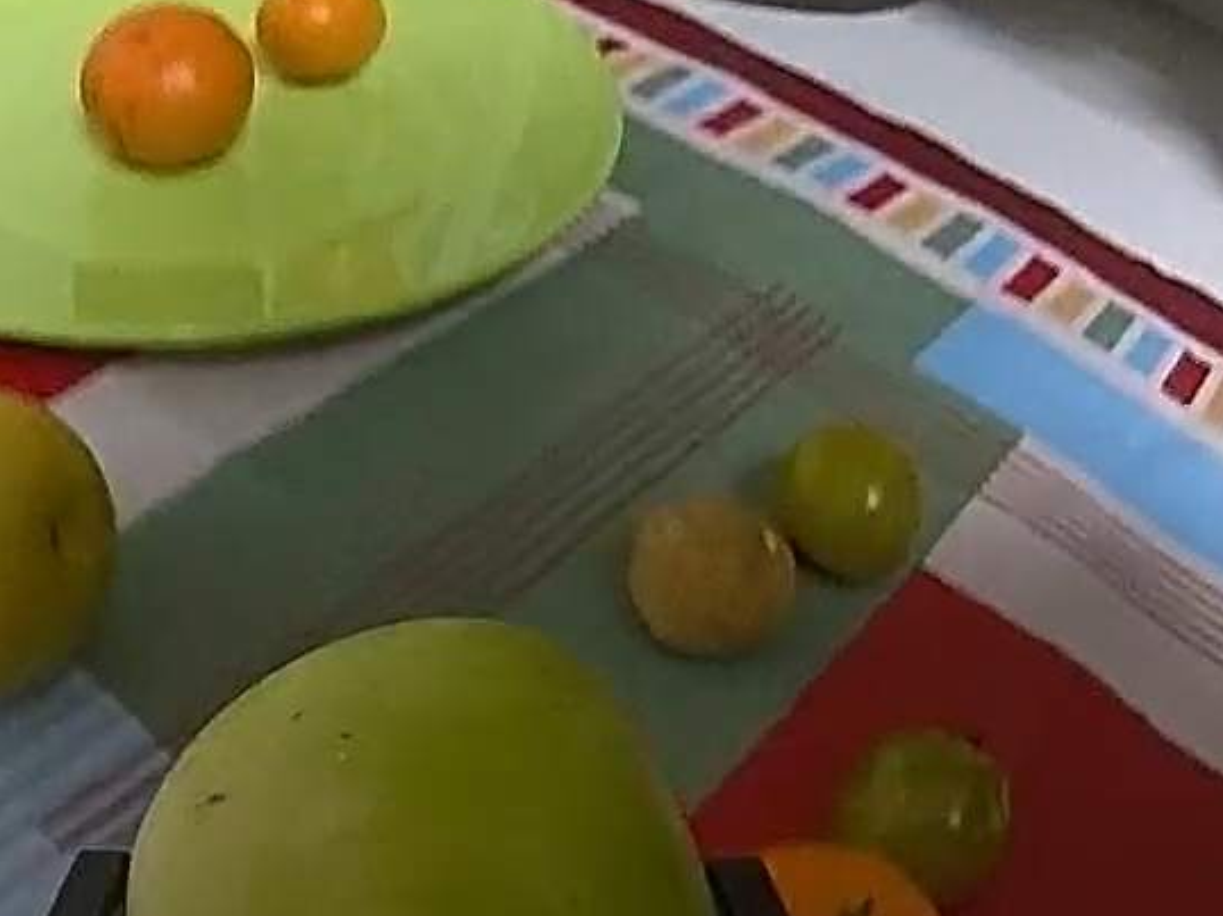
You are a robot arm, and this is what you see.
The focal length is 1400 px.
Would the larger orange located at [160, 80] survive a crop that discards the right half of the image?
Answer:
Yes
Is it false that the larger orange located at [160, 80] sits right of the photo's centre?
Answer:
Yes
